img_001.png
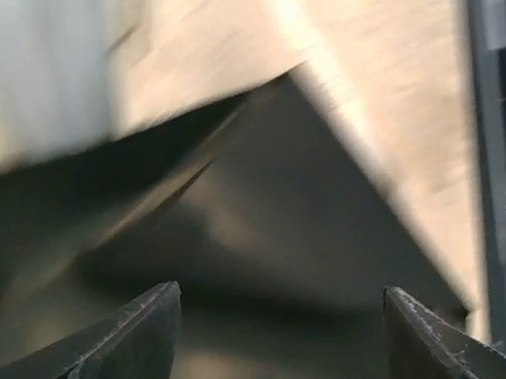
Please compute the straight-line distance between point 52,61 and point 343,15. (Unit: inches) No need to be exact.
10
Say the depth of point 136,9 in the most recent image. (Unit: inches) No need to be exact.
16
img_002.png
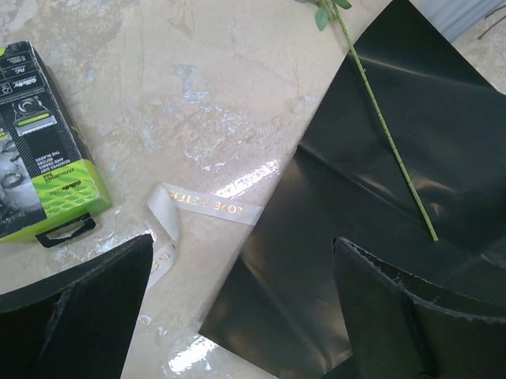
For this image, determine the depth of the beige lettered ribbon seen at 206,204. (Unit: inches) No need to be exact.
15
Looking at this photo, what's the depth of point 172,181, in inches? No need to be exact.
15
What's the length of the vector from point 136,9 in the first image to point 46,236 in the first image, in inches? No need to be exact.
8
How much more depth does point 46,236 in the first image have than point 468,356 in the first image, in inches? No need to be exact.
10
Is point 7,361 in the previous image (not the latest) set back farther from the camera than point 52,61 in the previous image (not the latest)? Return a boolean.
false
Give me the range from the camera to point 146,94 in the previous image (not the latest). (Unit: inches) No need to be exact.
15
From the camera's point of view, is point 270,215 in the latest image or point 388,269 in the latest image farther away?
point 270,215 in the latest image
